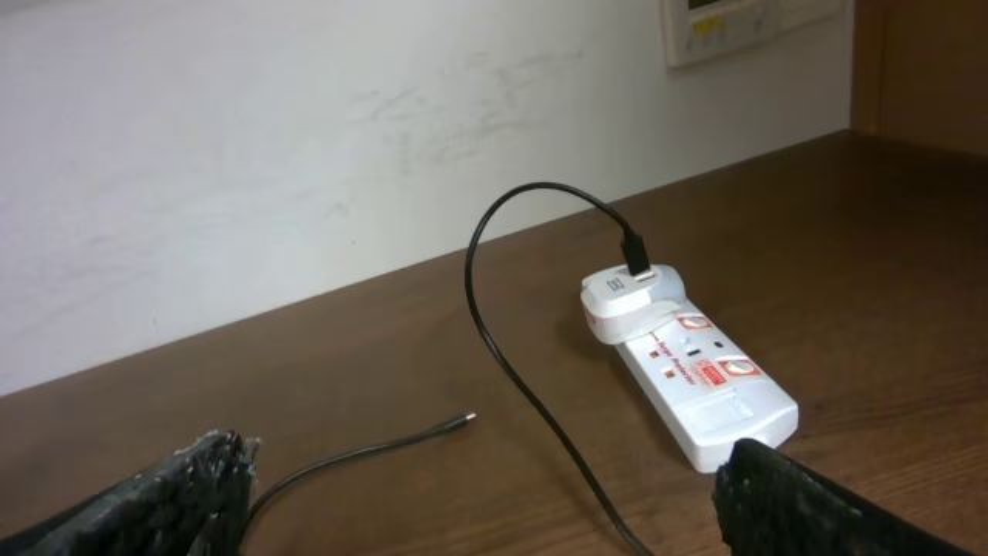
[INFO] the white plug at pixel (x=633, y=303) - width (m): 0.070
